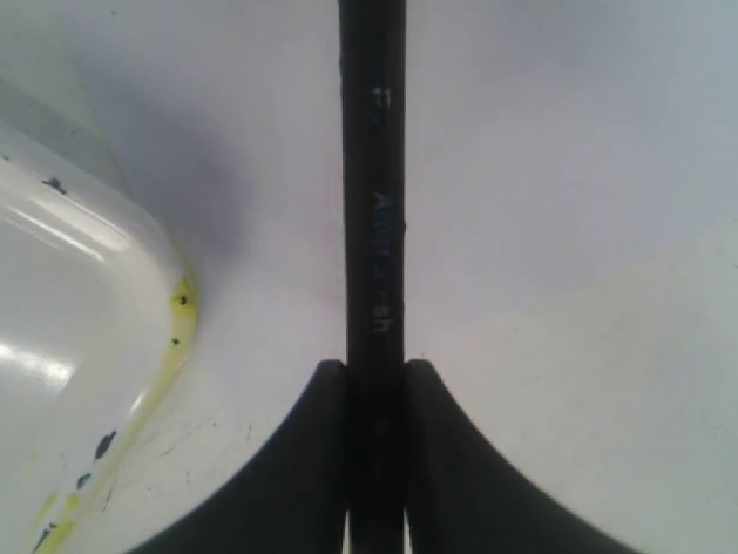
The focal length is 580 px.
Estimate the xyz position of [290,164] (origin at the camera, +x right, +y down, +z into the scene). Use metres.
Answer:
(-0.020, -0.028, 0.142)

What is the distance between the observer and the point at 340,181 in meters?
0.147

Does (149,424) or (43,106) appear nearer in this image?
(43,106)

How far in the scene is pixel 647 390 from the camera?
7.49 inches

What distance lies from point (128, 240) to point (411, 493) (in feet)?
0.261

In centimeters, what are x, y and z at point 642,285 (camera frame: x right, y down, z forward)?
(8.3, 0.3, 17.8)

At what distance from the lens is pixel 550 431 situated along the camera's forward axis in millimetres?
185

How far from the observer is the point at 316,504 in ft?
0.236

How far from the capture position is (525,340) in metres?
0.174

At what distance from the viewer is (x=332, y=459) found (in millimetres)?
88

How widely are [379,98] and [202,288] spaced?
0.079 meters

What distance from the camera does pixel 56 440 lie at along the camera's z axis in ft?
0.468

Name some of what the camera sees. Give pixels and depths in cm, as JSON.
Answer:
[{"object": "brush handle", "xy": [377, 217], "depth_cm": 9.1}]

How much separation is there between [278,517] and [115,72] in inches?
4.12

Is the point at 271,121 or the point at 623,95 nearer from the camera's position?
the point at 271,121

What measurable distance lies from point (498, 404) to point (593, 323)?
3.8 cm

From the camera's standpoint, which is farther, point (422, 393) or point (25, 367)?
point (25, 367)

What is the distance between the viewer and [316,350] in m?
0.157
